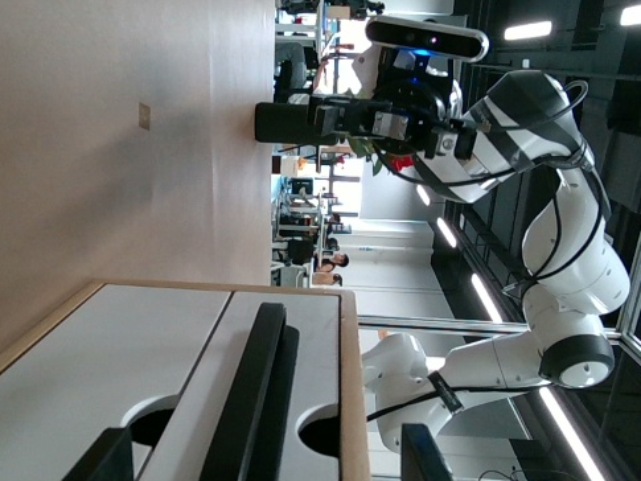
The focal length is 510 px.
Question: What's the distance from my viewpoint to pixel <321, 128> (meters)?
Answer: The camera is 0.484 meters from pixel <321, 128>.

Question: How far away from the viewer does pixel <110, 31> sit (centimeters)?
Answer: Roughly 41.1 centimeters.

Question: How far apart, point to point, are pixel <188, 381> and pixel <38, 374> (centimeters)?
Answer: Somewhere around 8.1 centimeters.

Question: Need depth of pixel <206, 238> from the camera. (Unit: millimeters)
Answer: 797 millimeters, roughly.

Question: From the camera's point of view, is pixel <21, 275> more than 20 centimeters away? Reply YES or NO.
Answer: YES

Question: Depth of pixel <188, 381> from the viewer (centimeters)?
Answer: Its depth is about 27.6 centimeters.

